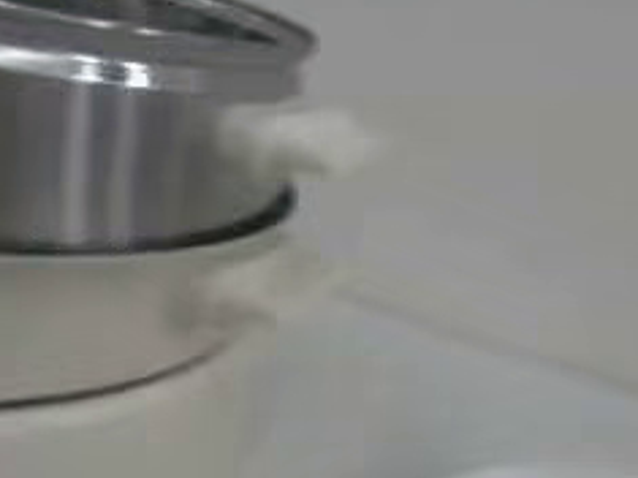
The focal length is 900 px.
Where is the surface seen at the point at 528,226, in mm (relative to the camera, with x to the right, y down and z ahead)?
(155, -10, 658)

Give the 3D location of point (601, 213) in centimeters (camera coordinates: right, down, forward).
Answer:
(20.5, -2.1, 63.7)

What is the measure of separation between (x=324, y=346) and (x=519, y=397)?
14.9cm

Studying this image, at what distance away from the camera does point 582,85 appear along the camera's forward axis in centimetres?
63.0

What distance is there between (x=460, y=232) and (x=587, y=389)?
154 mm

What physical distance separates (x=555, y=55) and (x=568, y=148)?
65 millimetres

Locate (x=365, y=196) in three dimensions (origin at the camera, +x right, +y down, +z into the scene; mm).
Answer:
(38, -31, 702)

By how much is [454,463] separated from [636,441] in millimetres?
165

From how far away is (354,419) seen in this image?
21.49 inches

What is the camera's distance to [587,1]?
0.621 m

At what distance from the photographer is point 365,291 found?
71.0 centimetres

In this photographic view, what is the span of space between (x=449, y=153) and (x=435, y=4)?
10.5cm

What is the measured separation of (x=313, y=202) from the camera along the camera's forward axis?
0.716 m

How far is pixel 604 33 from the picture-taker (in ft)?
2.034

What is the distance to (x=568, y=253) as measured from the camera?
64.9 cm

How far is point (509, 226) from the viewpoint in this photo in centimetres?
66.4

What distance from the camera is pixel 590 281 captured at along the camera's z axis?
25.39 inches
